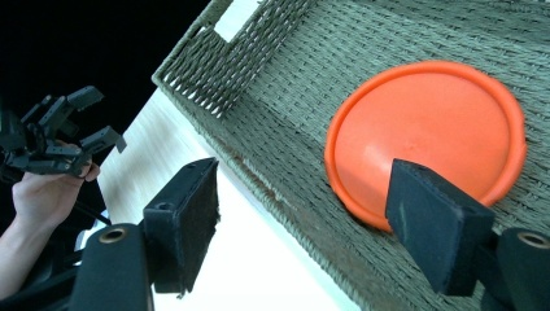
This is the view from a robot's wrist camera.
Depth of point (16, 235) minus depth of the disc at (428, 130)?
18.1 cm
Depth of point (306, 38) minus depth of point (298, 162)?
6.1 cm
Depth of point (205, 58) minus depth of point (357, 220)?
8.3 cm
Checking: how far is the disc at (428, 130) from point (306, 38)?
21.0 cm
Please report the distance between the lens and point (238, 241).
32.0 cm
What's the range from the camera to point (362, 16)?
33.2 cm
Point (238, 241) from point (298, 162), distance?
11.4 cm
